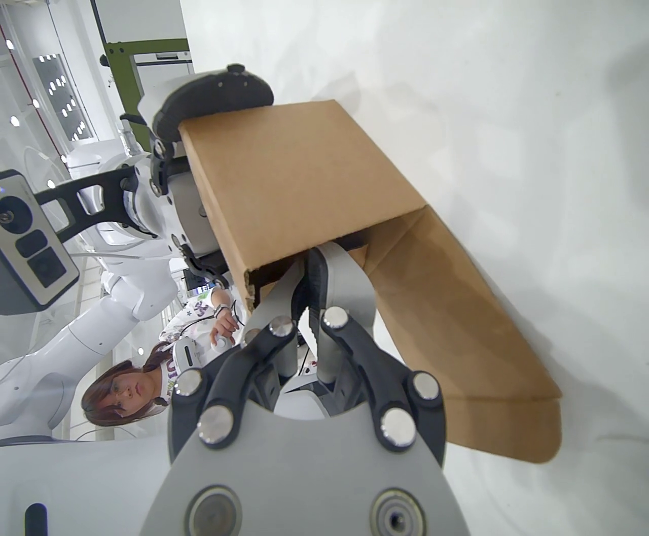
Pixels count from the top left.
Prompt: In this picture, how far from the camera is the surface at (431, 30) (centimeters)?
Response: 7.0

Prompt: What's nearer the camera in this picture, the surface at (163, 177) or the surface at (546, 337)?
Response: surface at (546, 337)

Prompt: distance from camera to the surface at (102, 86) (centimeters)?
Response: 465.8

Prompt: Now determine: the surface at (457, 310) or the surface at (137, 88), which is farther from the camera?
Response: surface at (137, 88)

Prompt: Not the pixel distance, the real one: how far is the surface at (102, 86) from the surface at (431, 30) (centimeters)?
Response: 730.2

